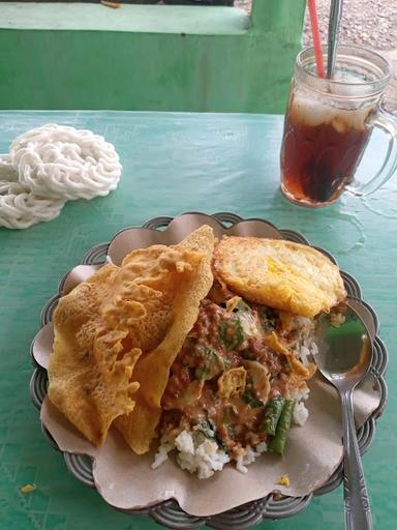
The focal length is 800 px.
Measured along its longest side, the white curly cracker @ (65, 163) is about 3.7 in.
Measured along its longest side, the golden fried cracker @ (171, 344) is about 5.4 in.
The width across the iced tea works out to 2.5 in.
Between the iced tea and the long bean @ (282, 428), the one that lies farther from the camera is the iced tea.
